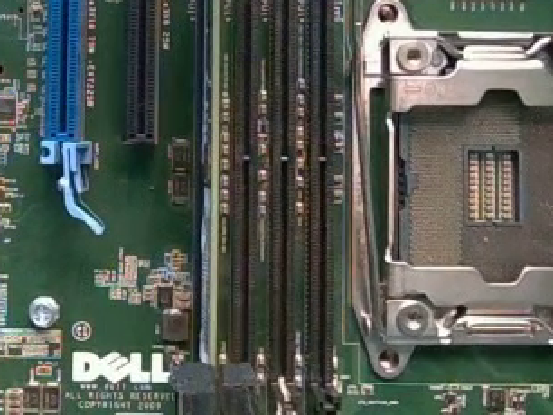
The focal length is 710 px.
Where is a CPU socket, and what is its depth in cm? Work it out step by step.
Position in the image: (494, 184)
Endpoints: (491, 344), (494, 32)
Apparent size = √((494 − 491)² + (344 − 32)²) = 312 px
Physical size ≈ 8.4 cm
Distance from the camera = focal length × physical size ÷ apparent size = 710 × 8.4 ÷ 312 = 19.1 cm
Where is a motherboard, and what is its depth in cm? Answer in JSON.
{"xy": [116, 36], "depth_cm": 19.6}
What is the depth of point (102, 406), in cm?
19.1
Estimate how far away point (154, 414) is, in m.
0.19
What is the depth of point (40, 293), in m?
0.19
